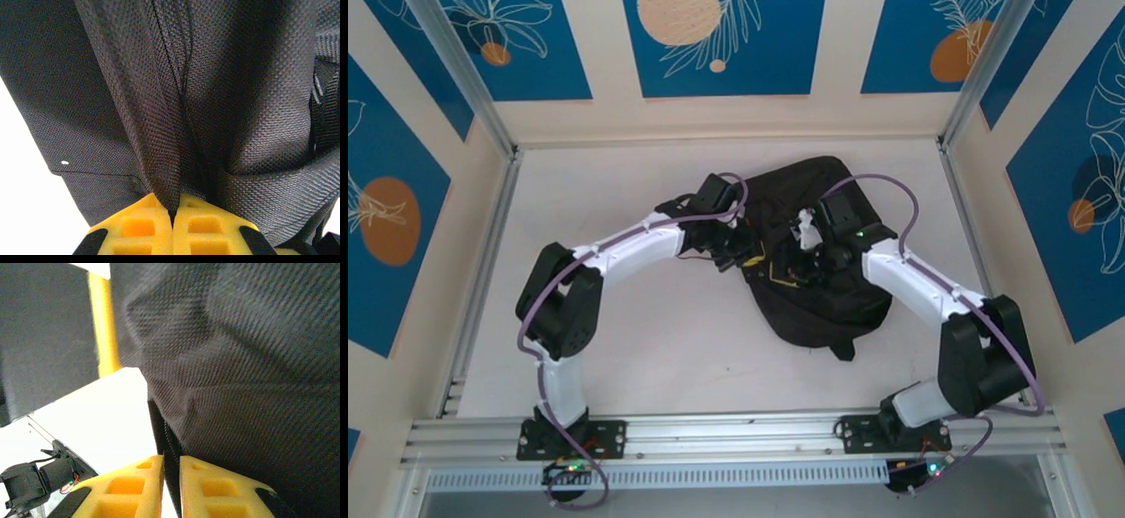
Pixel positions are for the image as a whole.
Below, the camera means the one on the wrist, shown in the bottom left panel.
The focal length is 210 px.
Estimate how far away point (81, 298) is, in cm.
6.6
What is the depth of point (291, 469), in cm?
6.5
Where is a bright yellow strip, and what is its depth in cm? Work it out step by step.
Position in the image: (104, 327)
Endpoints: (99, 275), (110, 373)
Size in pixels = sqrt((110 - 99)^2 + (373 - 275)^2) = 99 px
Actual size: about 3.2 cm
Depth = focal length * actual size / size in pixels = 210 * 3.2 / 99 = 6.8 cm
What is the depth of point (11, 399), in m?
0.069
